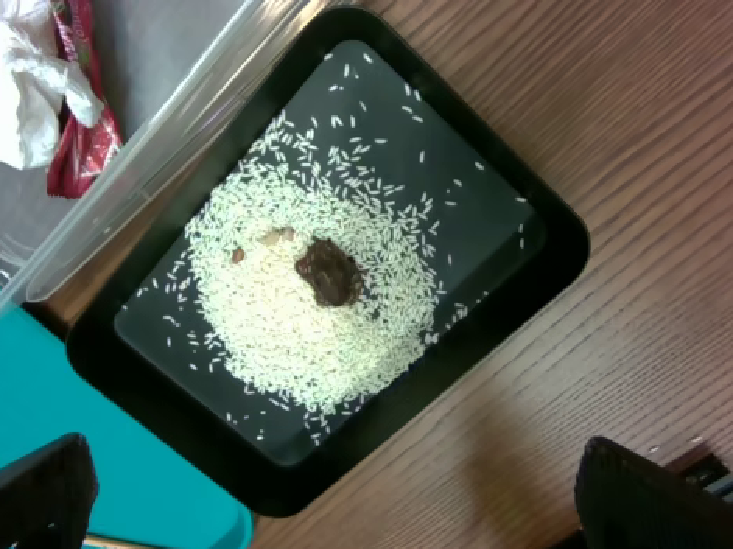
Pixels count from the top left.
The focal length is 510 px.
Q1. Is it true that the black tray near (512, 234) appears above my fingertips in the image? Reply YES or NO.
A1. YES

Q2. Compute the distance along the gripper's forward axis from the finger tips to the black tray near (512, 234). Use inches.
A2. 8.4

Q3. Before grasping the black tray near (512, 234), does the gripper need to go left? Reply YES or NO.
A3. NO

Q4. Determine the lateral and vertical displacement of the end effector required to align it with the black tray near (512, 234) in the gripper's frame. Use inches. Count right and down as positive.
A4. 4.1, 1.2

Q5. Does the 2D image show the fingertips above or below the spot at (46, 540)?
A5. above

